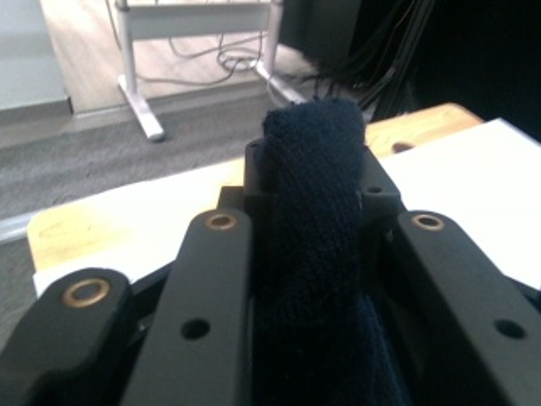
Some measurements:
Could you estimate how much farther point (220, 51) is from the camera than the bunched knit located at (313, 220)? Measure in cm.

About 213.0 cm further away.

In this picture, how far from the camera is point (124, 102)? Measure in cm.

Close to 168.0 cm.

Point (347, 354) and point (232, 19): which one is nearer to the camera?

It's point (347, 354).

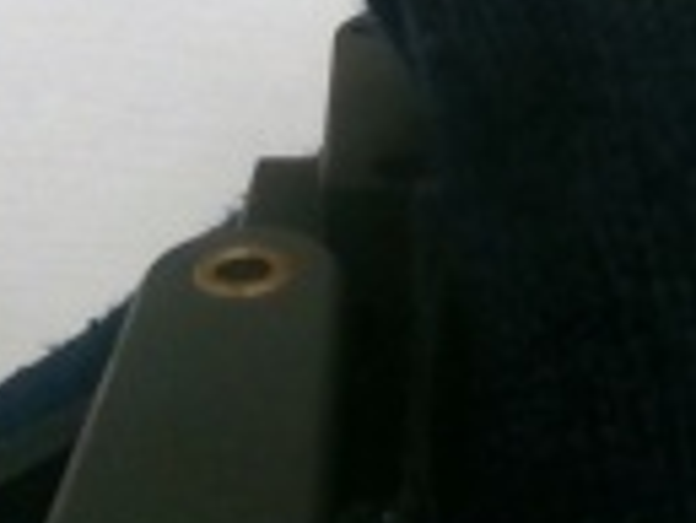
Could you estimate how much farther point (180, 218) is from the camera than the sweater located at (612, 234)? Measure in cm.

About 16.4 cm further away.

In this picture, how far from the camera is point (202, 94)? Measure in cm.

Close to 25.6 cm.

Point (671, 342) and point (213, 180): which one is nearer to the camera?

It's point (671, 342).

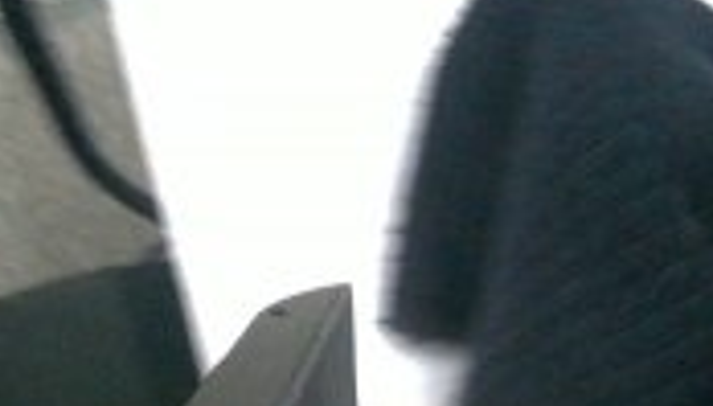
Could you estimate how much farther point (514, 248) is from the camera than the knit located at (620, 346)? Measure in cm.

About 2.2 cm further away.

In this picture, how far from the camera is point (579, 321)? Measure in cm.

Close to 11.3 cm.

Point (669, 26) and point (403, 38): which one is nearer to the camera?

It's point (669, 26).

